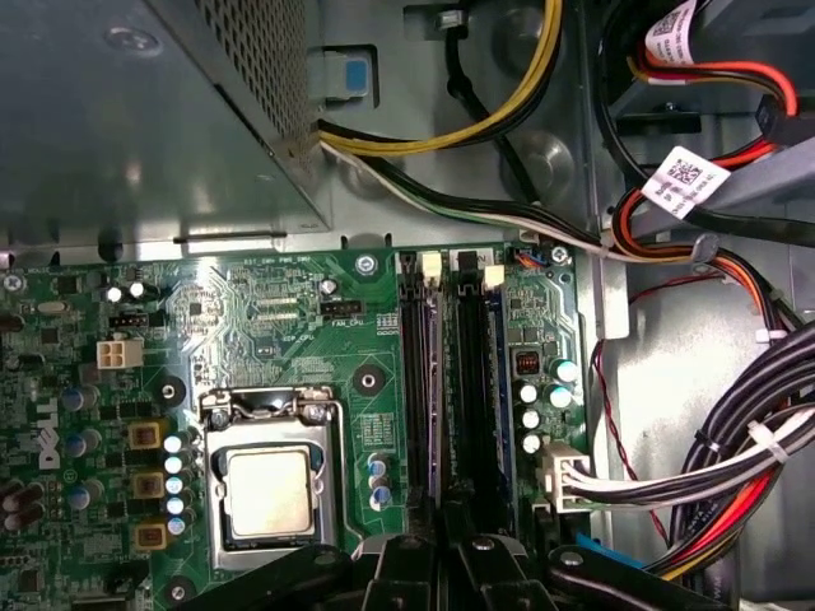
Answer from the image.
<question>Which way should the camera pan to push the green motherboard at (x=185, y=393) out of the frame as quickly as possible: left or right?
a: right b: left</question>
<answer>a</answer>
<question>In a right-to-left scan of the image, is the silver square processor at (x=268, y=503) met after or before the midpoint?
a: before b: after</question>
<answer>b</answer>
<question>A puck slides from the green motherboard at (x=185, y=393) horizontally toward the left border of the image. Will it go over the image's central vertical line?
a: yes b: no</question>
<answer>b</answer>
